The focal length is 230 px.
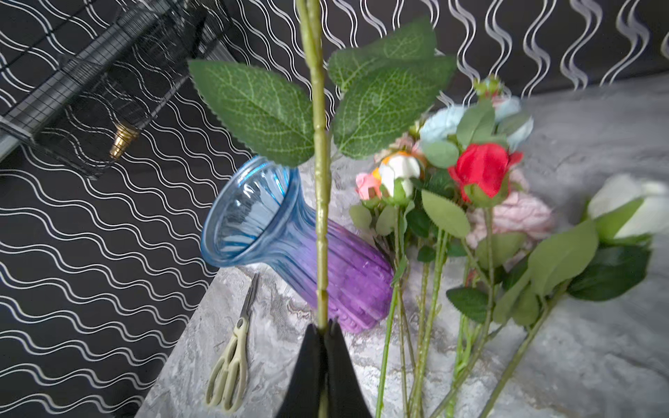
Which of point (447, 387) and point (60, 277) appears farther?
point (60, 277)

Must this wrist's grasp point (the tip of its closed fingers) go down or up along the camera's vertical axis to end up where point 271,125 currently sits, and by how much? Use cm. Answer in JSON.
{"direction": "up", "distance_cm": 7.6}

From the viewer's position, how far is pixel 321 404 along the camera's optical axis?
6.8cm

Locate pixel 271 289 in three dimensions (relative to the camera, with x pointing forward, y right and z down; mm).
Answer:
(425, -93, 147)

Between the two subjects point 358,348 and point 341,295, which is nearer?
point 341,295

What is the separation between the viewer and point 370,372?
0.891 ft

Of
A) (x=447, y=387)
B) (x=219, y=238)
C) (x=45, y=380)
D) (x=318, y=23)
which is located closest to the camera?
(x=318, y=23)

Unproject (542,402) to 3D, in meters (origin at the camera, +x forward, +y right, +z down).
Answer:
(0.193, 0.182, 0.154)

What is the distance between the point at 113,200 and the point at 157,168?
97 mm

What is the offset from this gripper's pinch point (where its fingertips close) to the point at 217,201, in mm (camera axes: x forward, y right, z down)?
(119, -94, -51)

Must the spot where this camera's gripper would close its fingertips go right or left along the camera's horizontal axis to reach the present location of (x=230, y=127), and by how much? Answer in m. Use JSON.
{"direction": "left", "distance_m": 0.032}

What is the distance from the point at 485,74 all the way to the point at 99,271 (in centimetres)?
75.6

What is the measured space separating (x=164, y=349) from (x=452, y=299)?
2.020ft

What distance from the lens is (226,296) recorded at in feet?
1.584

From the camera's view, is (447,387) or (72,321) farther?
(72,321)

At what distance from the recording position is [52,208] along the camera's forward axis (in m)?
0.396

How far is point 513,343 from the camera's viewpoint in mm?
220

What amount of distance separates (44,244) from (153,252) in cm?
15.7

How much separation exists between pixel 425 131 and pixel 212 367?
48.9cm

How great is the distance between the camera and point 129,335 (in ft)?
1.591

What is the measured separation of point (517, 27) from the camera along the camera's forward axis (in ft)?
1.029

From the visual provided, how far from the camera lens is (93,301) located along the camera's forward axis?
44.1cm

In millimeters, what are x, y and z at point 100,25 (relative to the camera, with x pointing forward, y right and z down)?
(425, -404, -304)

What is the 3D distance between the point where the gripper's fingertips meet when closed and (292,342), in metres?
0.294

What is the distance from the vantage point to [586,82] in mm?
324

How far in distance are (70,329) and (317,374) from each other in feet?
1.957

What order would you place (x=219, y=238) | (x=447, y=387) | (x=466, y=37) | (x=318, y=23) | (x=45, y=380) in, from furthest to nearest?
(x=45, y=380) → (x=466, y=37) → (x=447, y=387) → (x=219, y=238) → (x=318, y=23)
